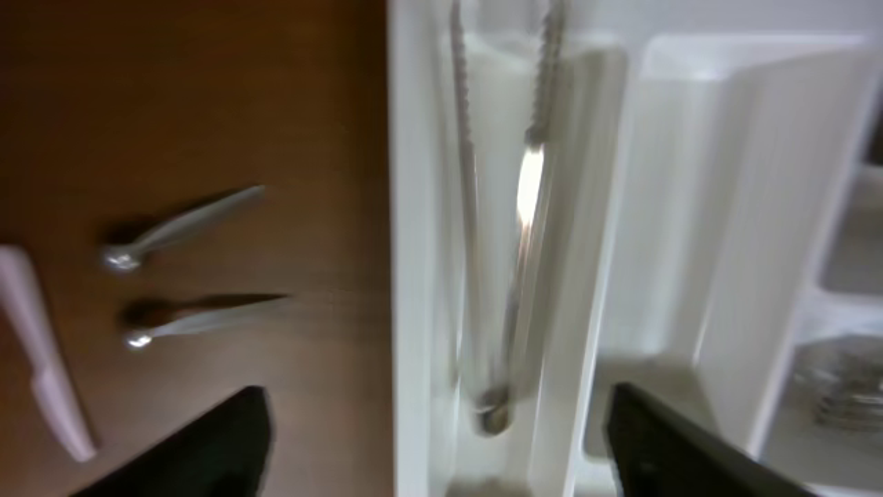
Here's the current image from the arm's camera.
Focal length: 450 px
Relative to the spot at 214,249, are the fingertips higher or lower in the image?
lower
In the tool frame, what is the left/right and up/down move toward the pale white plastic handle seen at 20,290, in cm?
left 28.3 cm; down 8.3 cm
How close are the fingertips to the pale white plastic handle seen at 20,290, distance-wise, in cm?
34.7 cm
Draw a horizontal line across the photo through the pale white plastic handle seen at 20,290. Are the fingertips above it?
no
